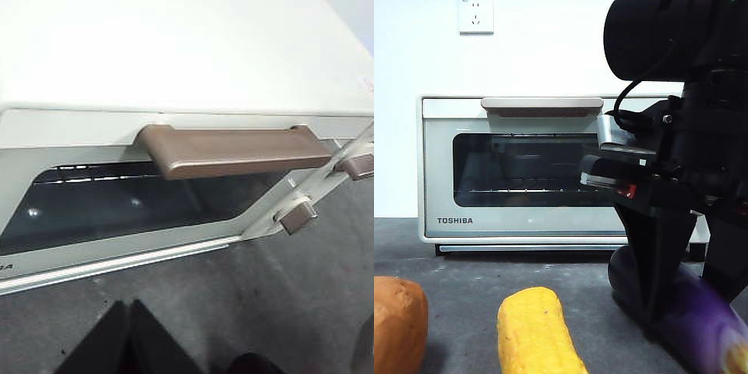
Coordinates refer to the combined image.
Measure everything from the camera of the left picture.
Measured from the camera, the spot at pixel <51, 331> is 14.4 inches away.
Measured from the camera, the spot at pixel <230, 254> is 20.9 inches away.
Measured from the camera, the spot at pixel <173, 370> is 3.4 inches away.
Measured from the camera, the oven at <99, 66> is 9.0 inches away.
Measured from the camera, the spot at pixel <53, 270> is 14.1 inches away.
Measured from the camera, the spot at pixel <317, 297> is 22.3 inches away.
